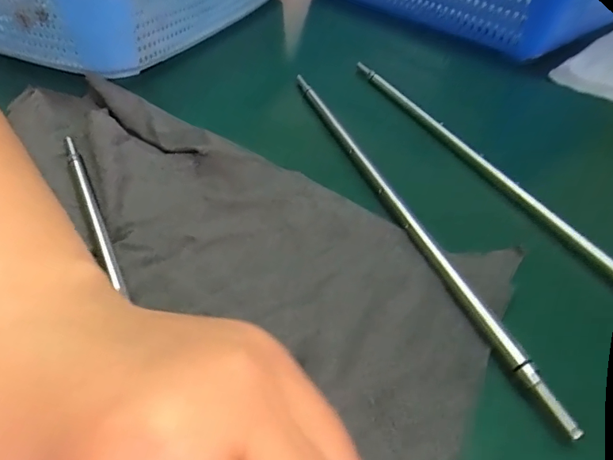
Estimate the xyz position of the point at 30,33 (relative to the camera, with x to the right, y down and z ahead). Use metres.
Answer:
(-0.187, -0.133, 0.309)

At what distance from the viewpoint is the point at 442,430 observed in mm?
156

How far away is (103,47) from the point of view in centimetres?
31.2

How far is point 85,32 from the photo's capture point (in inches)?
11.87

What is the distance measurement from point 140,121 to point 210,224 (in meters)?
0.096

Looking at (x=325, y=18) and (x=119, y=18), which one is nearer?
(x=119, y=18)

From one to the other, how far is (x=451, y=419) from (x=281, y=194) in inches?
5.13

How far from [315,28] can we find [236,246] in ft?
1.389

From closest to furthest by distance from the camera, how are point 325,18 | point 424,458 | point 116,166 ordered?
point 424,458 → point 116,166 → point 325,18

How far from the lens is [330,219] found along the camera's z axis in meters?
0.226

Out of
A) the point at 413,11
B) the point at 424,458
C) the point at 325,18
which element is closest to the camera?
the point at 424,458

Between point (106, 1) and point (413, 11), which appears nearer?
point (106, 1)

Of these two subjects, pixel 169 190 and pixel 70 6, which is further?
pixel 70 6

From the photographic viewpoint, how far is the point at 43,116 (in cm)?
26.8

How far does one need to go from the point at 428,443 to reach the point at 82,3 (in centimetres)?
31.0

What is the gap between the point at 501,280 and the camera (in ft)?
0.724

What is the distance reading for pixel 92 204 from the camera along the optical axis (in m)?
0.216

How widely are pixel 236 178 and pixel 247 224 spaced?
33 mm

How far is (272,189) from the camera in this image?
0.779ft

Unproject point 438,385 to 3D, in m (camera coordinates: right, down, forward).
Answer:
(0.049, 0.057, 0.168)

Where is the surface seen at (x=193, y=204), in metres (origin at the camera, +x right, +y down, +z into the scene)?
(-0.058, -0.013, 0.233)

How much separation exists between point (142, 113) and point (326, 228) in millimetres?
140

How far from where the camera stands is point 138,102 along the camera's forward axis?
28.3 centimetres
